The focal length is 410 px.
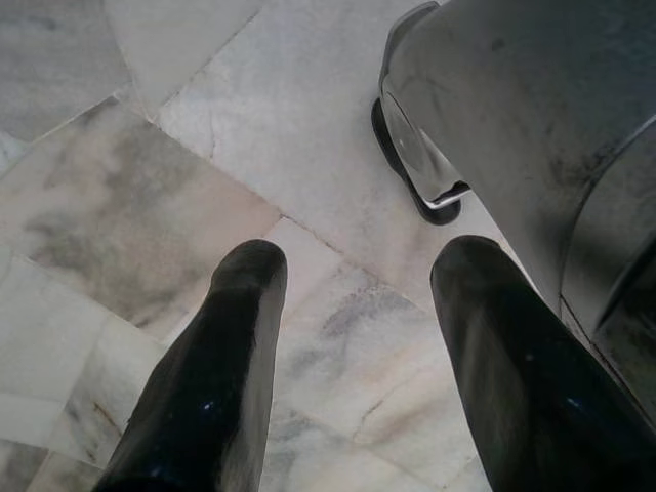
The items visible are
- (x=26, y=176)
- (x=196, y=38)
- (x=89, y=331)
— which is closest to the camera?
(x=196, y=38)

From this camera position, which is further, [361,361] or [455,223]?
[361,361]

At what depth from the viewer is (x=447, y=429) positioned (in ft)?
2.186

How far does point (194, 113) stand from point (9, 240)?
1.154 feet

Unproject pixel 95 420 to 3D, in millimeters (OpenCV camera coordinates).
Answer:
(-409, 294, 708)

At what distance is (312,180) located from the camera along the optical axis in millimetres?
562

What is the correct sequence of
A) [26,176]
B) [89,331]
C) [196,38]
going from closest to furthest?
[196,38] → [26,176] → [89,331]

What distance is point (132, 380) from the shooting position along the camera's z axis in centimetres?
67.5

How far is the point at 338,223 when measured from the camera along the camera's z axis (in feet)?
1.892

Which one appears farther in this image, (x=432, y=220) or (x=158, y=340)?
(x=158, y=340)

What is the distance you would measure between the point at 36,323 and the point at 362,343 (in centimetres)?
52.2

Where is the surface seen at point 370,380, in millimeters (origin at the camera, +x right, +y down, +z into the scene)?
(61, 204, 647)

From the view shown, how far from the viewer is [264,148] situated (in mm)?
552

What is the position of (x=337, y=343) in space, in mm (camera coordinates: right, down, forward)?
(9, 143, 631)

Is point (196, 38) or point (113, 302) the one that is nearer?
point (196, 38)

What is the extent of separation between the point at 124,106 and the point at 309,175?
10.34 inches

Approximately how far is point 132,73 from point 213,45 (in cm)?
11.4

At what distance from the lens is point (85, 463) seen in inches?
29.18

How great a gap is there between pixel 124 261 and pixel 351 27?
456 millimetres

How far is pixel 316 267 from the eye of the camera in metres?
0.597

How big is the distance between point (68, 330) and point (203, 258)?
266 millimetres

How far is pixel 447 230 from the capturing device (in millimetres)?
574

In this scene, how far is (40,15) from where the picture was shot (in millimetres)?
513
